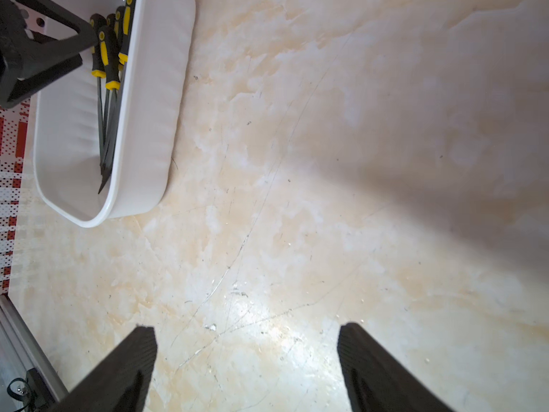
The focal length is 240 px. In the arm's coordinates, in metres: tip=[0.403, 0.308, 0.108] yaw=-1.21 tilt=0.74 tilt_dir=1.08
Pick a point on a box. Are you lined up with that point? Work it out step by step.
Box: at (150, 144)
Spot straight below the gripper: (310, 291)
Error right in the image ≈ -0.127 m
Error up in the image ≈ 0.110 m
Image right, in the arm's axes = (cos(yaw), sin(yaw)) = (cos(-1.21), sin(-1.21)) = (0.353, -0.936)
Image up, in the arm's axes = (-sin(yaw), cos(yaw)) = (0.936, 0.353)
Move = error right × image right + error up × image up = -0.127 × (0.353, -0.936) + 0.110 × (0.936, 0.353) = (0.058, 0.158) m
Target = tip + move = (0.403, 0.308) + (0.058, 0.158) = (0.461, 0.466) m
Distance to move = √(0.058² + 0.158²) = 0.168 m
Lined up (within 0.02 m)? 0.168 ≥ 0.02, so no
